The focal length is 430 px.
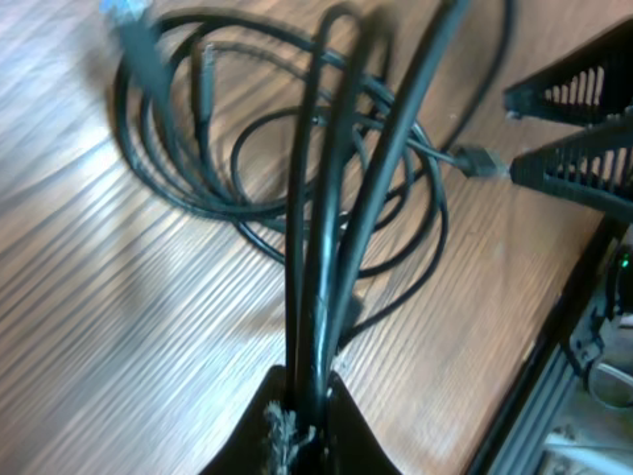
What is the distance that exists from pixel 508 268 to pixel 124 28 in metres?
0.33

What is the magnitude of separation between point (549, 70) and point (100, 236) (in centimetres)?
27.3

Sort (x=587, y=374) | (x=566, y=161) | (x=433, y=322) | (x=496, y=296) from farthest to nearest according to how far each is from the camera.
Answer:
(x=587, y=374), (x=496, y=296), (x=433, y=322), (x=566, y=161)

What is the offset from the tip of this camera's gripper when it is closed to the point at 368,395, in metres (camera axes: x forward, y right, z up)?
(0.193, 0.037, -0.072)

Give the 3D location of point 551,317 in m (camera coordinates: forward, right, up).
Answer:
(0.410, 0.225, -0.076)

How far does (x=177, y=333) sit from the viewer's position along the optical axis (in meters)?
0.21

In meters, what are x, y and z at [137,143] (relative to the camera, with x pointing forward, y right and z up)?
(0.191, -0.080, 0.042)

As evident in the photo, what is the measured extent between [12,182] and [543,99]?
0.29m

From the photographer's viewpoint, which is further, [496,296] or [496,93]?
[496,296]

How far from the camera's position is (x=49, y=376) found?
0.18 m

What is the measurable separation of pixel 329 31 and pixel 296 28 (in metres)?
0.02

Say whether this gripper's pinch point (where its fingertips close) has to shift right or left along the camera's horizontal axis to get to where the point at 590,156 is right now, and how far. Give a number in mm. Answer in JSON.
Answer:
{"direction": "right", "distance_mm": 132}

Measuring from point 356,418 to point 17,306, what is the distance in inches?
6.50

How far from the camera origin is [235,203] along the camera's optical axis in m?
0.22

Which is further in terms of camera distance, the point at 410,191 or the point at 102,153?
the point at 410,191

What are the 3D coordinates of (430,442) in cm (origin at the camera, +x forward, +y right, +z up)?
(33.0, 8.8, -15.9)

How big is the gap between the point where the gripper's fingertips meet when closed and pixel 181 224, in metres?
0.13

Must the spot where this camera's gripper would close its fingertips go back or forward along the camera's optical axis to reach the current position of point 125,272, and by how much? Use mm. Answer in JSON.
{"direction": "forward", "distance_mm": 99}

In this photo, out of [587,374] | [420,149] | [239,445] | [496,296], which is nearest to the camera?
[239,445]

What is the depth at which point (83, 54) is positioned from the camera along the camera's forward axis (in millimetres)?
176

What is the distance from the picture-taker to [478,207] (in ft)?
1.09

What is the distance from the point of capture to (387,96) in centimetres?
26.2

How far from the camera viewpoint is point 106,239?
188 mm

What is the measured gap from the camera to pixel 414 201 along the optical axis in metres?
0.29

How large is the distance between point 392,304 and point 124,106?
199 millimetres

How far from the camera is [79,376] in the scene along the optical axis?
0.19m

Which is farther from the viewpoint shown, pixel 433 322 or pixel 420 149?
pixel 433 322
